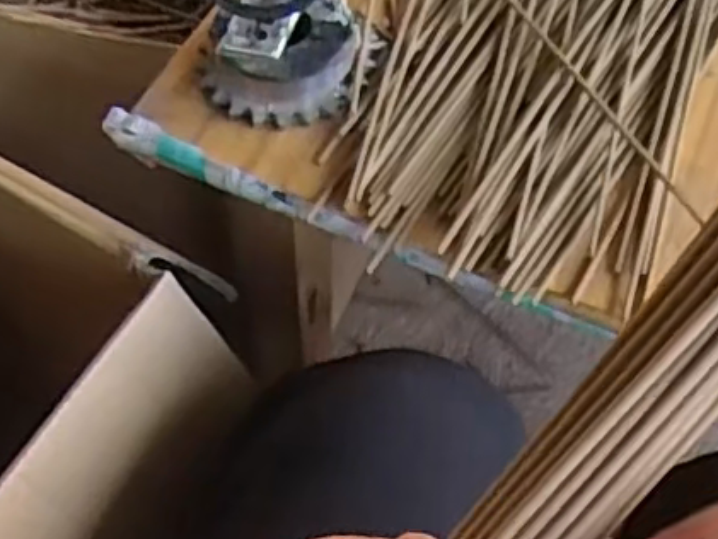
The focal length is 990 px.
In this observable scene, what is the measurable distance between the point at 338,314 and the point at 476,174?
47.4 cm

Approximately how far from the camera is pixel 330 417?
1.370 ft

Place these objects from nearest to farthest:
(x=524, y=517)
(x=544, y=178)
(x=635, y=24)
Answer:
(x=524, y=517) → (x=544, y=178) → (x=635, y=24)

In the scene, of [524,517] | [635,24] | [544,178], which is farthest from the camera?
[635,24]

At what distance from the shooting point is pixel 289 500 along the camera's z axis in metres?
0.41

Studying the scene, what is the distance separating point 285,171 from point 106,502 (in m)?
0.18

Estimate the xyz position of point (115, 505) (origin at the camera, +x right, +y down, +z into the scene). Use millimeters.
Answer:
(-114, 111, 462)

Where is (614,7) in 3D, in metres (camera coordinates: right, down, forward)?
(0.130, -0.133, 0.507)

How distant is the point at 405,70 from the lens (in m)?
0.50

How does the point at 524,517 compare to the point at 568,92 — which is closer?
the point at 524,517

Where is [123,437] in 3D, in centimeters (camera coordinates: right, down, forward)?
(-11.0, 7.8, 46.0)

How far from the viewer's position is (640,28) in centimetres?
49.9

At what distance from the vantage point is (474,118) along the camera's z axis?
18.82 inches

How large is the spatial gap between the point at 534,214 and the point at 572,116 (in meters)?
0.06

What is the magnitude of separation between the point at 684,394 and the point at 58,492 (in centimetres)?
32.2

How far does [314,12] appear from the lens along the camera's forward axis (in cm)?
49.1

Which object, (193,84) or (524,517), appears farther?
(193,84)

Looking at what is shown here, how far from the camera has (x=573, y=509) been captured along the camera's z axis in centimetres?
19.1

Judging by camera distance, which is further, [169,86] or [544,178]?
[169,86]

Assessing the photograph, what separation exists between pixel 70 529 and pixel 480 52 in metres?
0.30

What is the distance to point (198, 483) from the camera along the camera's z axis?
19.27 inches

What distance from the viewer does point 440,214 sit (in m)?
0.46

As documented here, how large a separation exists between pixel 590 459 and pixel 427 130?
0.30 meters
